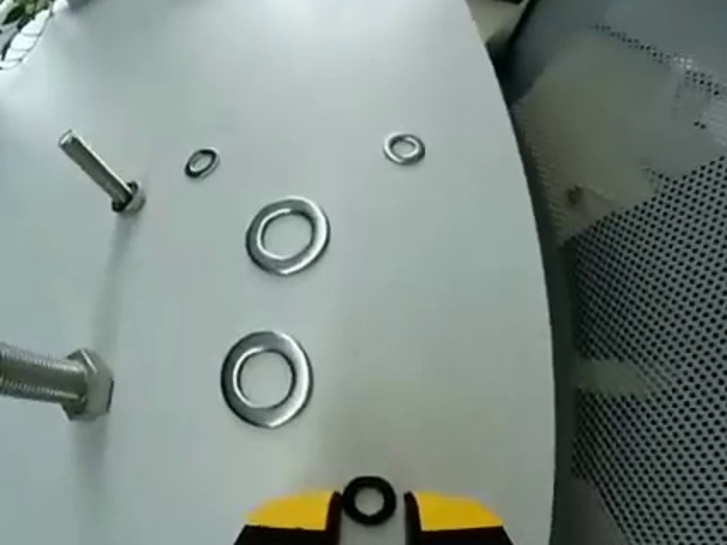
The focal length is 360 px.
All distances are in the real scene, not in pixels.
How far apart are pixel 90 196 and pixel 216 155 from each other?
0.089 meters

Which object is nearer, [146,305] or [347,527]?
[347,527]

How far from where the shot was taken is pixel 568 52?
17.8 cm

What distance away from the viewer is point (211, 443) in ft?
0.395

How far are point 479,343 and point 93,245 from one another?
0.198 meters

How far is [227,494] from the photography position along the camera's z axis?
0.112 meters

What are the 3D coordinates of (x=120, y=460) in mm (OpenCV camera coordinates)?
(-107, 76, 116)

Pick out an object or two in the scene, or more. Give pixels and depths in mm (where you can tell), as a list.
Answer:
- thinner bolt (103, 172): 136 mm
- white table (360, 67): 198 mm
- mesh chair (703, 343)
- large threaded bolt (43, 374)
- small dark washer (366, 501): 112 mm

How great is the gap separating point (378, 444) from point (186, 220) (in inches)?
5.20

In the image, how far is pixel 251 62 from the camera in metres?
0.207

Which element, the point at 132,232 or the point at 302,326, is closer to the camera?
the point at 302,326

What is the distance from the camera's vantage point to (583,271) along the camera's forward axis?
0.149m

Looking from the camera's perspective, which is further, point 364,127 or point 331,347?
point 364,127

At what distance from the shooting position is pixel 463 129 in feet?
0.575

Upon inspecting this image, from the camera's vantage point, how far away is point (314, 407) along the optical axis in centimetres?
12.6

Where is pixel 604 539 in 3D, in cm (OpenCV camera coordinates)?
(10.8, 11.0, 10.0)

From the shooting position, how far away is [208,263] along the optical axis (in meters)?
0.149

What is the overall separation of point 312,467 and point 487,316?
8.9 cm
